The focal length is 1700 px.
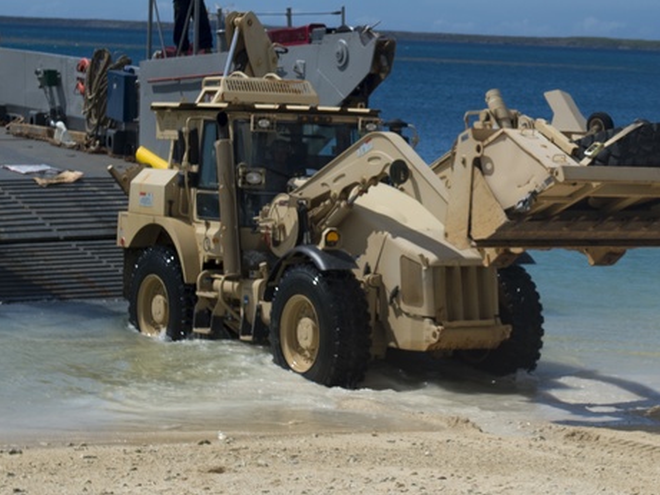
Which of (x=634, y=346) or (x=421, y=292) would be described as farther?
(x=634, y=346)

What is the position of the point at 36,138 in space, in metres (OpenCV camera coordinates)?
(-3.86, -1.44, 22.39)

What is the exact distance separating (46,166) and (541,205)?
35.8 ft

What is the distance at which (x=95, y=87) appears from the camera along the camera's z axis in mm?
21758

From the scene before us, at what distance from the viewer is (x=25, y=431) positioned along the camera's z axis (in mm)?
10608

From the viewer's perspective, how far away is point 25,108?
25.1 meters

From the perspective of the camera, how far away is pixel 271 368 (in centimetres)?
1204

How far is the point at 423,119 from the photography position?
63.8 metres

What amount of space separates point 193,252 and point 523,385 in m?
2.79

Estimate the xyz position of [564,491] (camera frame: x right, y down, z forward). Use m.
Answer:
(1.15, 1.20, 8.31)

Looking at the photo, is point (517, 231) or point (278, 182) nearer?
point (517, 231)

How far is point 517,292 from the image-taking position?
12.1 m

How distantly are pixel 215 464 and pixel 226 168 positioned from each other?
3951 mm

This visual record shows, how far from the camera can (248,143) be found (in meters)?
12.6

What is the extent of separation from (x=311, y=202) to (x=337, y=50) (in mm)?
8189

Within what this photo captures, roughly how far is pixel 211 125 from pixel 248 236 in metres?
0.89

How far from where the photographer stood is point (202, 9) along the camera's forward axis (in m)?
20.9

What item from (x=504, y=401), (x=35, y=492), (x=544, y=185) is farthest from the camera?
(x=504, y=401)

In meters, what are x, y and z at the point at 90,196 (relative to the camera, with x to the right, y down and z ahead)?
(-2.65, -0.56, 18.86)

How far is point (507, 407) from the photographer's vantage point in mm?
11384

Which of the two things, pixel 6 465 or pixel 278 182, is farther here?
pixel 278 182

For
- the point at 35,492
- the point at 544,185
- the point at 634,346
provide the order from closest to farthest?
the point at 35,492 < the point at 544,185 < the point at 634,346

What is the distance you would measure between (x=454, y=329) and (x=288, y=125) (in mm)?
2394
